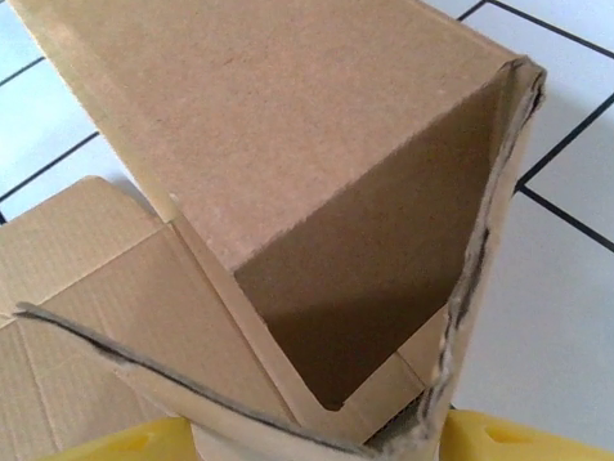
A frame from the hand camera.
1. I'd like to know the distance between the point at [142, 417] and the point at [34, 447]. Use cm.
approx 4.8 cm
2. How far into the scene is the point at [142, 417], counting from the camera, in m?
It's 0.207 m away.
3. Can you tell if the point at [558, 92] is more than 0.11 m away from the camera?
Yes.
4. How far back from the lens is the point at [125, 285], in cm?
24.4 cm from the camera.
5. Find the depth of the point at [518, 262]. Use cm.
Its depth is about 21.8 cm.
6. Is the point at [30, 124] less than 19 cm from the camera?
No.
